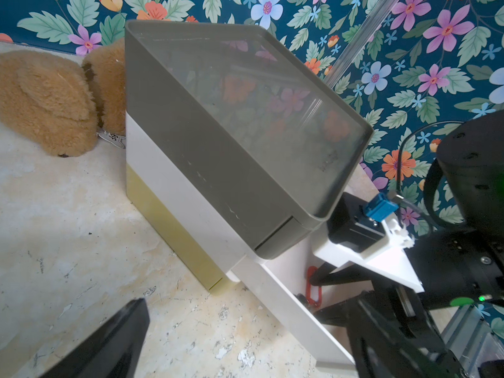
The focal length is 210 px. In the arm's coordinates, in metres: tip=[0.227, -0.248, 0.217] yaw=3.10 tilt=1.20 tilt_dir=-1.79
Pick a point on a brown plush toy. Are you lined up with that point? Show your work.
Brown plush toy: pixel (53, 99)
Going straight down, the gripper lands at: (173, 349)
Offset right in the picture ≈ -0.190 m
Offset up in the picture ≈ 0.196 m
Picture right, in the arm's axes = (cos(yaw), sin(yaw)) = (cos(3.10), sin(3.10)) = (-0.999, 0.042)
Picture up, in the arm's axes = (-sin(yaw), cos(yaw)) = (-0.042, -0.999)
Move = offset right × picture right + offset up × picture up = -0.190 × (-0.999, 0.042) + 0.196 × (-0.042, -0.999) = (0.182, -0.204) m
Goal = tip + move = (0.227, -0.248) + (0.182, -0.204) = (0.409, -0.452) m
Length of the move = √(0.182² + (-0.204)²) = 0.273 m
Lined up (within 0.02 m)? 0.273 ≥ 0.02, so no
